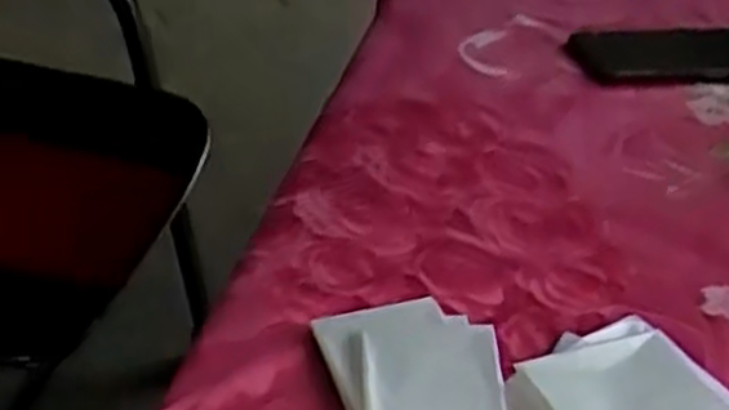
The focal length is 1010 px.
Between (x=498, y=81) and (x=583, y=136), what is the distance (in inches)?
3.18

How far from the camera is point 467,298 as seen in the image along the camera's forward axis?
51.8 centimetres

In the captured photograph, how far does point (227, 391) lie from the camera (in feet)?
1.508

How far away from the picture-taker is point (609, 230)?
0.577m

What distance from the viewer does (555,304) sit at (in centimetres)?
51.9

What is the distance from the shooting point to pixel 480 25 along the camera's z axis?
2.584 feet

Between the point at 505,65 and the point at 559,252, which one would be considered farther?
the point at 505,65

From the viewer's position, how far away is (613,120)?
2.233 ft

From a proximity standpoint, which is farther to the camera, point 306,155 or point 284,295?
point 306,155

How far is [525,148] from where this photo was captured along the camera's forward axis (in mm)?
645

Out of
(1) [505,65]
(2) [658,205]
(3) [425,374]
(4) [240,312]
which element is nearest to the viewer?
(3) [425,374]

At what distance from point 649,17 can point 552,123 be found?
21.8cm

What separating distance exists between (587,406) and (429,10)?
43.6 centimetres

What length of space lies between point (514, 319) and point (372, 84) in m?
0.248

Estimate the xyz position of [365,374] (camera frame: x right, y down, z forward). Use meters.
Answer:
(0.001, 0.076, 0.450)

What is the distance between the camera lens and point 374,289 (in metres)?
0.514

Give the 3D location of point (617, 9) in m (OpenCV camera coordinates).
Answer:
(0.206, -0.159, 0.830)

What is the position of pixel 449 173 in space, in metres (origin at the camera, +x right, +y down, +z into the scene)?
(0.052, -0.019, 0.621)

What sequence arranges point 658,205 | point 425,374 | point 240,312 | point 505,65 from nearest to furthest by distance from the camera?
point 425,374 < point 240,312 < point 658,205 < point 505,65

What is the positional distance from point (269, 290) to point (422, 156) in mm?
160

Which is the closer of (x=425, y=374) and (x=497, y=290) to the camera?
(x=425, y=374)

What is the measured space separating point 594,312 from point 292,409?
16.7cm

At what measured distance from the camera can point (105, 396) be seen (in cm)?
130.4
